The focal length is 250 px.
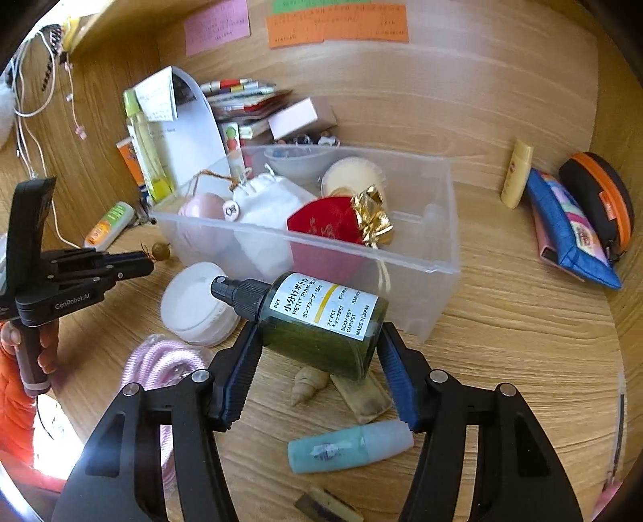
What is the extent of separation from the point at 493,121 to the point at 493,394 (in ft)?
1.183

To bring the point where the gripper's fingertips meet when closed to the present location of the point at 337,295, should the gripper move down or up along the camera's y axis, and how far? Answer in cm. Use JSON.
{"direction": "up", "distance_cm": 2.5}

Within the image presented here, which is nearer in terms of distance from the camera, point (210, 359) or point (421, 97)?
point (210, 359)

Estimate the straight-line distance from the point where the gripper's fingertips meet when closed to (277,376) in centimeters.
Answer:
5.7

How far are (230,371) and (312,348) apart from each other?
34mm

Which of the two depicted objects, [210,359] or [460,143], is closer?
[210,359]

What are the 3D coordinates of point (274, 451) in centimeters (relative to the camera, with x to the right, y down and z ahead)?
(-2.7, 11.4, 12.1)

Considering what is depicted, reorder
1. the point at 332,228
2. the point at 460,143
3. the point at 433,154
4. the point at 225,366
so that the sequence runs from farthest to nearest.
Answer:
the point at 433,154 > the point at 460,143 > the point at 332,228 > the point at 225,366

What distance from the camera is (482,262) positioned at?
21.3cm

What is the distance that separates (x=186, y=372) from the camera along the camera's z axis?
0.139m

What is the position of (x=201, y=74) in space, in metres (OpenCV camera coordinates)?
(-0.216, -0.360, 0.322)

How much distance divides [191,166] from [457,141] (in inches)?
15.95

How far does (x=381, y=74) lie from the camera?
0.260 meters

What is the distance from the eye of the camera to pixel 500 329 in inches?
6.29

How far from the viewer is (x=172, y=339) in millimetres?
156

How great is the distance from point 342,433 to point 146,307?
218 mm

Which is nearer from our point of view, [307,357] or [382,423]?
[307,357]

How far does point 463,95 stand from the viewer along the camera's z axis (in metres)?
0.236

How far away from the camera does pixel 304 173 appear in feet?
0.959

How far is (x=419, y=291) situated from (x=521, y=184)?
0.276 m

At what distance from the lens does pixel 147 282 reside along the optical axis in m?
0.235

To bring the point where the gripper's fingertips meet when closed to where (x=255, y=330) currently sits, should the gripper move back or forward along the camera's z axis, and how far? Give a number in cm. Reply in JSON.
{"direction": "back", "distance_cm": 2.8}

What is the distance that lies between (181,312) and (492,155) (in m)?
0.429

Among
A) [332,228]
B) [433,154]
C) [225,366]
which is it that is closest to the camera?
[225,366]

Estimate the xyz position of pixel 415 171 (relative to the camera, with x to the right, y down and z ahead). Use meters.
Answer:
(0.102, -0.099, 0.229)

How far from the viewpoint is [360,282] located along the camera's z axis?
0.149m

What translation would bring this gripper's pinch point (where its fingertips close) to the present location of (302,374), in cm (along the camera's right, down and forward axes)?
(-1.1, 3.1, 1.6)
